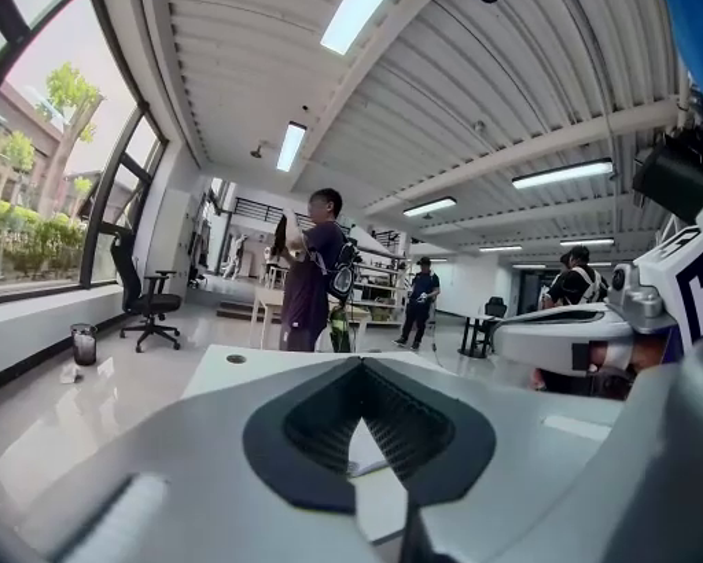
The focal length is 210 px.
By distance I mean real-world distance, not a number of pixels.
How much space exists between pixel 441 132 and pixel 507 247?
12.552ft

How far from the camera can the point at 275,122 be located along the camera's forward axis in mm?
2166

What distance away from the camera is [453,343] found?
405.4cm

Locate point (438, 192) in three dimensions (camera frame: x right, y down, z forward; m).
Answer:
(1.629, -1.633, 3.444)

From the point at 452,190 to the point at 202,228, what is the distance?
4.971 meters

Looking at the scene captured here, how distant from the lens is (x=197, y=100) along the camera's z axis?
1671 mm

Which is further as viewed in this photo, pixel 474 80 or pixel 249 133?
pixel 249 133

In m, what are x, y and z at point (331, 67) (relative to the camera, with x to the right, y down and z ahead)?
(-0.196, -1.899, 1.289)

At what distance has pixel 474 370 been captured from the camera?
9.026 ft

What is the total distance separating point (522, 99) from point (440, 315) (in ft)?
17.376

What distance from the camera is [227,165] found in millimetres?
3448

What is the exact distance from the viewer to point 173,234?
238.2 centimetres

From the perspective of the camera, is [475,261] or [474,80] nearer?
[474,80]

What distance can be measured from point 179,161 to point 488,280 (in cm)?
684.8

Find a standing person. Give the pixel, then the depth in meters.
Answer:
(315, 271), 1.146 meters

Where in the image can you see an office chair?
[147,302]

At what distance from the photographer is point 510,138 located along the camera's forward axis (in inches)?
64.35

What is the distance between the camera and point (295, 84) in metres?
1.515
